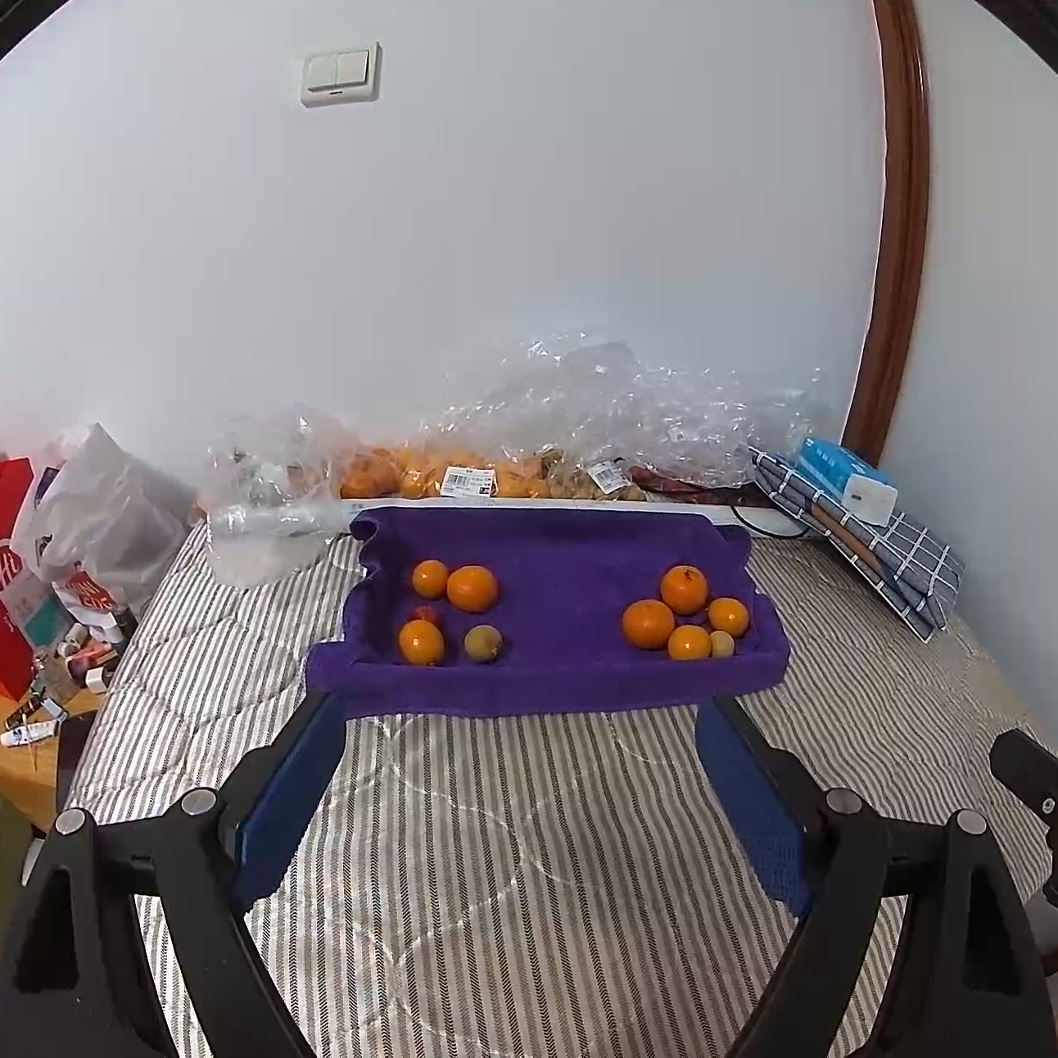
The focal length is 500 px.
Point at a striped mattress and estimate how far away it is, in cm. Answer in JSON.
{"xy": [540, 886], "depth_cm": 23.5}
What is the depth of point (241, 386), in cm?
53.3
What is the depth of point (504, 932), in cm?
21.1
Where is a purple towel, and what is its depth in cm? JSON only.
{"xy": [567, 571], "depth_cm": 46.3}
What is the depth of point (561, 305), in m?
0.554
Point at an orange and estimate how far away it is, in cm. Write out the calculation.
Position in the image: (649, 623)
Edge pixels: (623, 621), (675, 627)
Span in the image = sqrt((675 - 623)^2 + (627 - 621)^2) = 52 px
True span ≈ 4.2 cm
Distance from the camera = focal length * true span / span in the image = 500 * 4.2 / 52 = 40.4 cm
